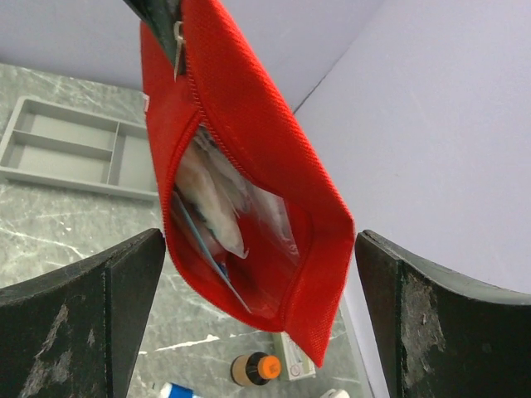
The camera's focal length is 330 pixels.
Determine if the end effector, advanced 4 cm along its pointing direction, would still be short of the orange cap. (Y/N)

N

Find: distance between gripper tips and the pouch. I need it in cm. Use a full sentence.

From the fingertips, the distance to the pouch comes to 6.6 cm.

